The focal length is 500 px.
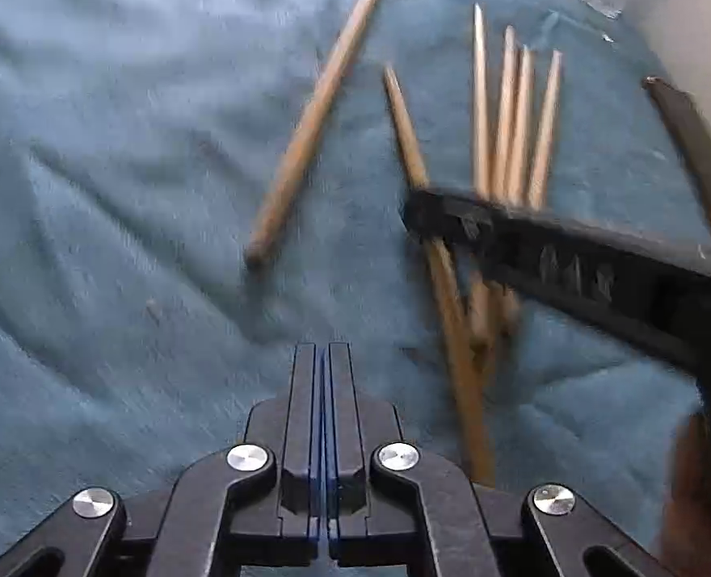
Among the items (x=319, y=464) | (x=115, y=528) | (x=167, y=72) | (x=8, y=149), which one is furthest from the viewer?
(x=167, y=72)

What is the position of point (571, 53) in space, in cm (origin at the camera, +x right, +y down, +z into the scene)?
(16.9, -17.3, 32.3)

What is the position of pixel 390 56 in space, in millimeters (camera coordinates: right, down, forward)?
(19, -115, 228)

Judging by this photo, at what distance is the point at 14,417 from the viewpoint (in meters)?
0.108

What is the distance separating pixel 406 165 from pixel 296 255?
0.220 feet

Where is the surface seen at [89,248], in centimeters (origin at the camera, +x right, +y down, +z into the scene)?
(-8.0, -1.1, 13.4)

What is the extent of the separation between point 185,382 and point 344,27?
18.7 cm

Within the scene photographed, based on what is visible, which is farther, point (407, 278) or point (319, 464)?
point (407, 278)

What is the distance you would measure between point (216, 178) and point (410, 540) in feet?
0.430

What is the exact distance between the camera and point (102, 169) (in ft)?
0.475

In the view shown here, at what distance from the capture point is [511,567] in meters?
0.070

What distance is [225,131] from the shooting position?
170 mm

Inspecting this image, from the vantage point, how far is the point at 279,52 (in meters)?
0.198

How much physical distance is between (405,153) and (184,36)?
0.107 metres

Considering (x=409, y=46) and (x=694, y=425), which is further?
(x=409, y=46)

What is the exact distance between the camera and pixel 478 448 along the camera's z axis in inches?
6.27

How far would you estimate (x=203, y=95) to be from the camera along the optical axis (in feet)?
0.567

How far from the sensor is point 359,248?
6.87 inches

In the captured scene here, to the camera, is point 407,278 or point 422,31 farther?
point 422,31

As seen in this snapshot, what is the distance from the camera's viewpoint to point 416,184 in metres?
0.194

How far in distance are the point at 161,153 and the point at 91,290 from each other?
55mm

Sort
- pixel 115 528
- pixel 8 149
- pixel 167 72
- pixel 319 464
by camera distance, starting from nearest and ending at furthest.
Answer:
pixel 115 528 < pixel 319 464 < pixel 8 149 < pixel 167 72

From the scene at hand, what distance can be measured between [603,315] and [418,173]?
0.406 feet
